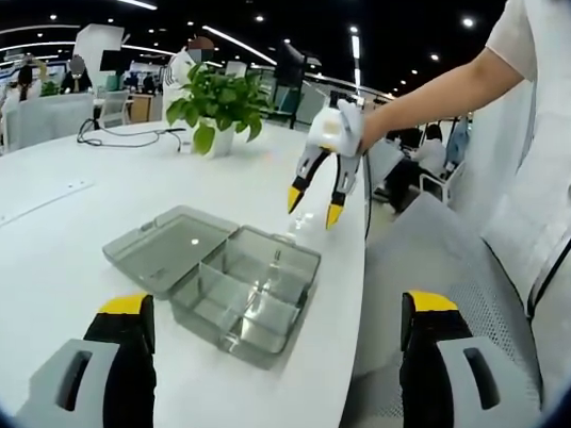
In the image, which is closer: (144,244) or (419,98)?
(144,244)

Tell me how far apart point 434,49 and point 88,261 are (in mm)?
4798

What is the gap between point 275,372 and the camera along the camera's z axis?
0.575ft

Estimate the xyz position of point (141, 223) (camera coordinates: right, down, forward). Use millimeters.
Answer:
(-234, 19, 311)

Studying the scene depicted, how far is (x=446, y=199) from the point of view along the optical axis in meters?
1.942

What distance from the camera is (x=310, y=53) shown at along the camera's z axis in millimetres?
4183

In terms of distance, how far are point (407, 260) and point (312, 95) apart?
17.735 ft

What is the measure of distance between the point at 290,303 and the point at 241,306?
0.195ft

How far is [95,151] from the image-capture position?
506 mm

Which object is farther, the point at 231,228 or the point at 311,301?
the point at 231,228

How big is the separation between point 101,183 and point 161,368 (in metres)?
0.426

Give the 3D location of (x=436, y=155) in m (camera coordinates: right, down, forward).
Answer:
(1.730, -0.622, 2.074)

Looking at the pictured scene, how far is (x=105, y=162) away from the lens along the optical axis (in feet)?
1.519

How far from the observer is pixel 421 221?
31.4cm

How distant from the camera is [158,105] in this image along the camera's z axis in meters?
3.666

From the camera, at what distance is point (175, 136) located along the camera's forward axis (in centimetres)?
83.0

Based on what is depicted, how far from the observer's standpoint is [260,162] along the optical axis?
29.10 inches

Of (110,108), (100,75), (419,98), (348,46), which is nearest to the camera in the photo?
(419,98)

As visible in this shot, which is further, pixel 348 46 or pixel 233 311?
pixel 348 46

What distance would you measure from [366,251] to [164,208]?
39.1 cm

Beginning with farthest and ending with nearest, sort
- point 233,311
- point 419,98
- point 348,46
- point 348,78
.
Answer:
1. point 348,78
2. point 348,46
3. point 419,98
4. point 233,311

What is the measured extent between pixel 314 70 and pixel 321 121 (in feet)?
18.909

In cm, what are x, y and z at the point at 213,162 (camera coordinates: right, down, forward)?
(-21.7, -15.4, 63.9)
